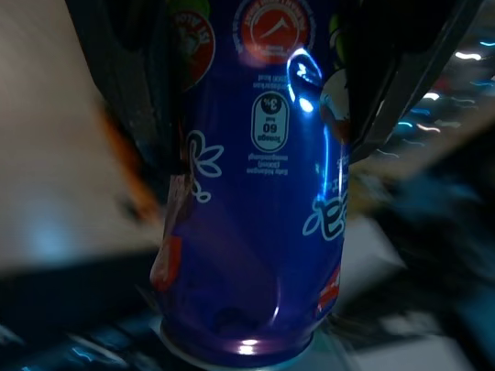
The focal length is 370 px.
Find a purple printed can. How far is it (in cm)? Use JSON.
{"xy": [245, 276], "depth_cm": 7.9}
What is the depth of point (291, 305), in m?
0.081
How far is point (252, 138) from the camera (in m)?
0.073
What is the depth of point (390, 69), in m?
0.067
